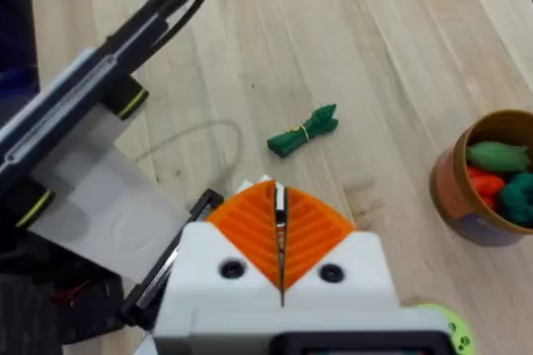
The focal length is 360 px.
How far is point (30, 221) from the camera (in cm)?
14.8
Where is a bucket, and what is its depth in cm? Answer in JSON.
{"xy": [513, 127], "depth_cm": 42.8}
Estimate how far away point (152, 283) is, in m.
0.231
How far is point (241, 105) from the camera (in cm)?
50.5
